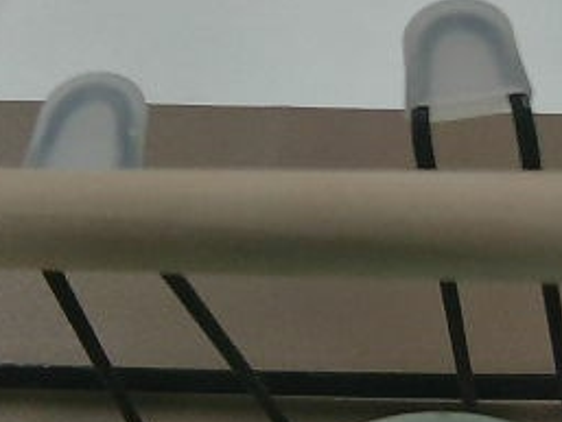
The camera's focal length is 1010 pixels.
**Question:** How far does the camera sit from point (114, 335) (cm)? Reply in plain English.
**Answer:** I'd estimate 34.1 centimeters.

**Question:** What is the depth value of point (178, 237) (cm)? Reply in plain English.
**Answer:** Estimated at 13.5 centimeters.

**Question:** Report the depth value at point (283, 348). Answer in cm. Reply in plain English.
**Answer:** 32.4 centimeters from the camera.

